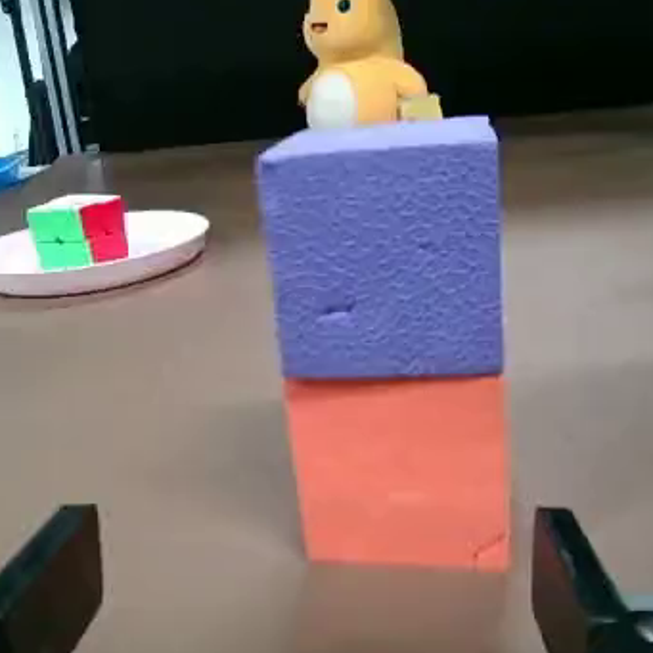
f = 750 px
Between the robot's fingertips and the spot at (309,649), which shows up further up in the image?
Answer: In the image, the robot's fingertips appear further up.
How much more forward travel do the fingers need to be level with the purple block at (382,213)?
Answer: The approach depth from the fingertips to the purple block at (382,213) is about 4cm.
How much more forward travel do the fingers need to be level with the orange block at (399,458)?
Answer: The approach depth from the fingertips to the orange block at (399,458) is about 5cm.
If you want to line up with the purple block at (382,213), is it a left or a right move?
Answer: In this image, the purple block at (382,213) sits on the gripper's right.
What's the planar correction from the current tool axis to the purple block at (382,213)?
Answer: The in-plane displacement from the gripper axis to the purple block at (382,213) amounts to 1cm right and 6cm up.
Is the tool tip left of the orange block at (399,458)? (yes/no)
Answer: Yes
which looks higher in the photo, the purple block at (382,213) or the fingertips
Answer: The purple block at (382,213) is higher in the photo.
